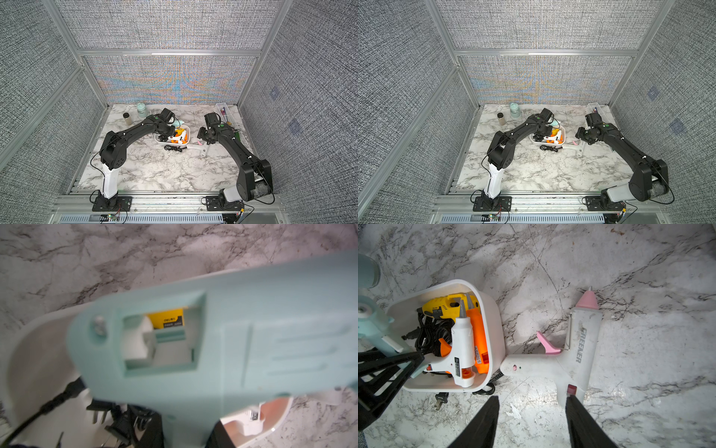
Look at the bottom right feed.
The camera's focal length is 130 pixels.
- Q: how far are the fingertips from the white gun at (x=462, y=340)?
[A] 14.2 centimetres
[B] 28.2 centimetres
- [A]
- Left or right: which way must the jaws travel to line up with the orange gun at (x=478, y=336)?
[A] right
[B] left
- [B]
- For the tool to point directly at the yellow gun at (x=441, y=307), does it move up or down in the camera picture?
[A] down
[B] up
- [B]
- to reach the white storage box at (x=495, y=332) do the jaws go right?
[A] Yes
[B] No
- [B]
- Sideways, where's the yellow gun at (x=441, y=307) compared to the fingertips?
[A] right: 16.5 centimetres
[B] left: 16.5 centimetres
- [B]
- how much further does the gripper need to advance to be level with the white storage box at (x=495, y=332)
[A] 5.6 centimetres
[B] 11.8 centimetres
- [B]
